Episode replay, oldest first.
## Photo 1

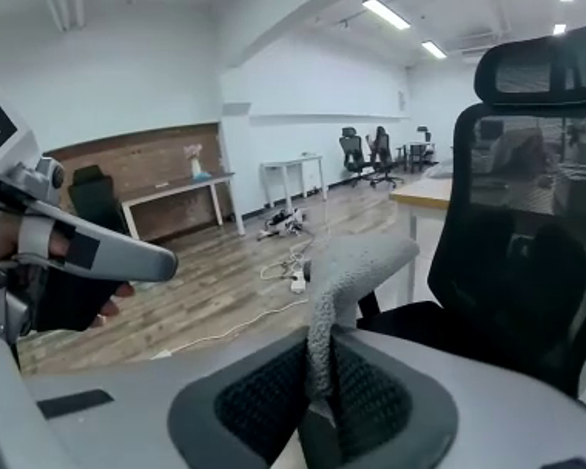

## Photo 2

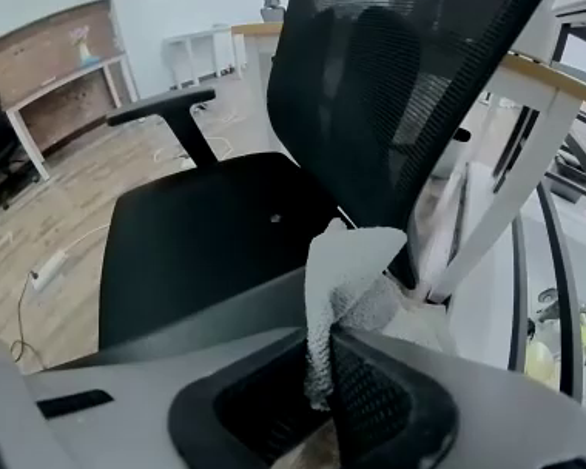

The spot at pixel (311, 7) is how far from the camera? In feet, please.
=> Approximately 0.9 feet.
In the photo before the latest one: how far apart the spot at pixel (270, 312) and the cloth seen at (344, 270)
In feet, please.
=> Approximately 4.6 feet.
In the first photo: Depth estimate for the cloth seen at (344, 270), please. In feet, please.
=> Approximately 0.4 feet.
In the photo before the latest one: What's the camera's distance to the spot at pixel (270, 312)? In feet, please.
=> Approximately 4.7 feet.
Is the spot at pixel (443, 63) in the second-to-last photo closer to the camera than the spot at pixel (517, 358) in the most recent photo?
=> No.
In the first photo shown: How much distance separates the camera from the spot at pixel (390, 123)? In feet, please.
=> Approximately 17.2 feet.
